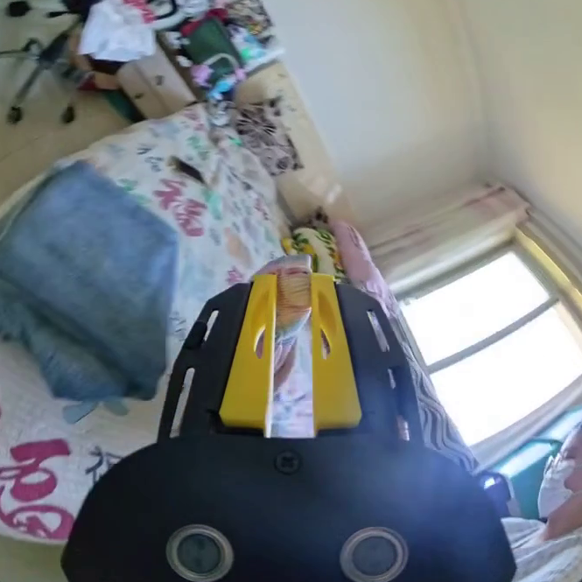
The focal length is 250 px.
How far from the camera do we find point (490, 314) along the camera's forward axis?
1.756m

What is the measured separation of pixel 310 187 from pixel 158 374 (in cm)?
211.9

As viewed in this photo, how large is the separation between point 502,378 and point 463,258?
3.952 feet

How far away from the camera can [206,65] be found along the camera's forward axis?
1.101 meters

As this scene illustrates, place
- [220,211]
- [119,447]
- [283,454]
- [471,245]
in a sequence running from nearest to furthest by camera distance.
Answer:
[283,454] < [119,447] < [220,211] < [471,245]

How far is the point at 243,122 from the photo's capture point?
141.1 cm

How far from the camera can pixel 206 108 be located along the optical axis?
47.26 inches

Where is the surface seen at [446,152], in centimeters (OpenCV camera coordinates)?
(166.0, -143.7, 202.8)

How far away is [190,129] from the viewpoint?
0.938m

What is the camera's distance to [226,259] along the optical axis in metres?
0.821

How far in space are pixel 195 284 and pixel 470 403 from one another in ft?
6.690

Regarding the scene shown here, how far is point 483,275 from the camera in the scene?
6.524 feet

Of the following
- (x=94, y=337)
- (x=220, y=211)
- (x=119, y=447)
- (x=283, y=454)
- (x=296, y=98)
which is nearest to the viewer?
(x=283, y=454)

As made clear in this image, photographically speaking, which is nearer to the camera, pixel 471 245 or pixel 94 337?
pixel 94 337

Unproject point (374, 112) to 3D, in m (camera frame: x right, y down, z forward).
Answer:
(0.745, -1.585, 1.763)

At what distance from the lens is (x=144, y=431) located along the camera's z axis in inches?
12.37

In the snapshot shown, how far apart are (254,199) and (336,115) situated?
118.7 cm

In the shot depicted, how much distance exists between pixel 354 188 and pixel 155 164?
2.102 metres

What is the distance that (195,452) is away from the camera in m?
0.050

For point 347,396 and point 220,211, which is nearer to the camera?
point 347,396

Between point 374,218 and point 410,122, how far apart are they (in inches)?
43.64

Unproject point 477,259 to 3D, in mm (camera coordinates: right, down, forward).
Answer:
(1920, -289, 2085)

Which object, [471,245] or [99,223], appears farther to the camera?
[471,245]
